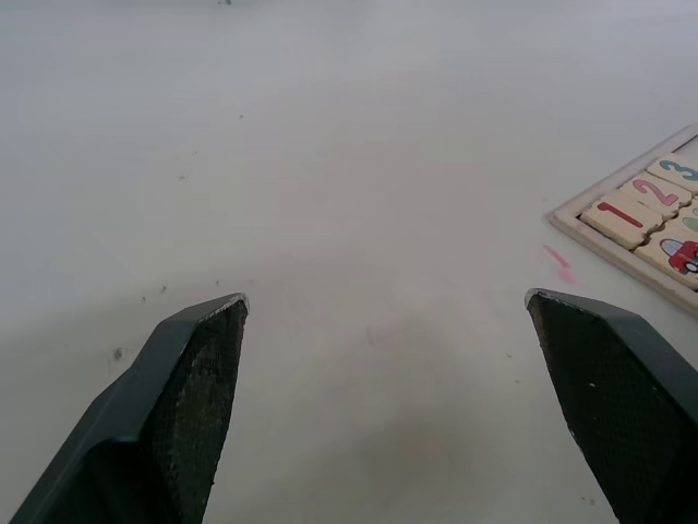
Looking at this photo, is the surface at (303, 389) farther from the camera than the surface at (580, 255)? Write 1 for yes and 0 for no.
0

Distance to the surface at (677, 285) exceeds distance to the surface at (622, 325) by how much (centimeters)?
10.3 centimeters

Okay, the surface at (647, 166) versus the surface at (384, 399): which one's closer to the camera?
The surface at (384, 399)

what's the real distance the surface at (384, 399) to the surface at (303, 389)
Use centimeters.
2.4 centimeters

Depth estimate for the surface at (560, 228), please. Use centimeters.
19.7 centimeters

